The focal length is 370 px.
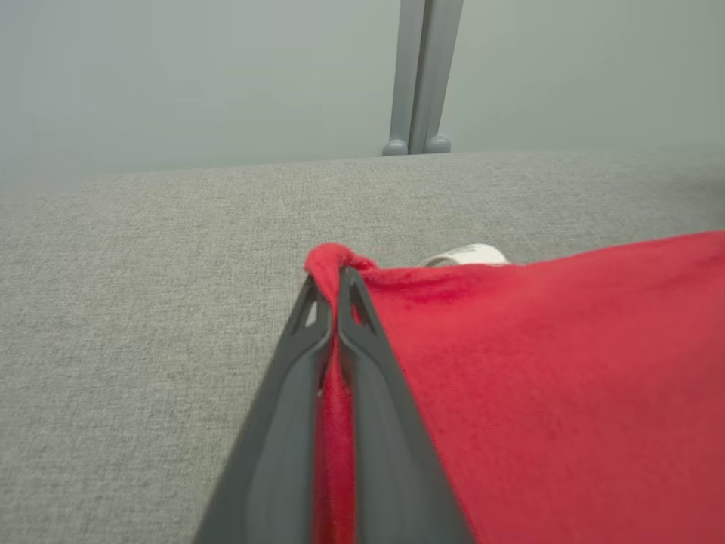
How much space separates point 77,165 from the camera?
48.9cm

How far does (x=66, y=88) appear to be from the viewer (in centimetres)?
41.7

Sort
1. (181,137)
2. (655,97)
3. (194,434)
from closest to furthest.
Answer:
(194,434) → (181,137) → (655,97)

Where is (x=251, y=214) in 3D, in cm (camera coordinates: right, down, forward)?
(-6.8, -3.6, 22.3)

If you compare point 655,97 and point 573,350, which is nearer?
point 573,350

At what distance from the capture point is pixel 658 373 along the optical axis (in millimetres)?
139

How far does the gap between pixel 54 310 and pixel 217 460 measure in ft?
0.38

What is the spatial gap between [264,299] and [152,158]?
0.46m

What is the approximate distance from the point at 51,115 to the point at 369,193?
1.603 feet

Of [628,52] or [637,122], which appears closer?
[628,52]

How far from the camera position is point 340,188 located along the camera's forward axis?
248 millimetres

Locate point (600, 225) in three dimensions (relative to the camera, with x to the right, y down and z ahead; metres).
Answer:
(0.135, -0.027, 0.221)

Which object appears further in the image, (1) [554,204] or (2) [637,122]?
(2) [637,122]

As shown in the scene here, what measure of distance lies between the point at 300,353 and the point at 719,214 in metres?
0.28

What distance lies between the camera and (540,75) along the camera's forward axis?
21.01 inches

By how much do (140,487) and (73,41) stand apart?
514 millimetres

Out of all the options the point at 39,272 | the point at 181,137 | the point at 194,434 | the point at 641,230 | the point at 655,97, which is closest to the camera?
the point at 194,434

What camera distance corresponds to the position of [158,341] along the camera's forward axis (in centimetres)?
15.5

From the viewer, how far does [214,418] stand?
0.440ft

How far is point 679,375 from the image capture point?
5.49 inches

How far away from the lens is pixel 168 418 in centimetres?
13.3

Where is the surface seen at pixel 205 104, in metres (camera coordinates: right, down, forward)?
(-0.211, -0.227, 0.470)

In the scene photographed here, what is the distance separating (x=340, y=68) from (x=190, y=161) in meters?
0.25
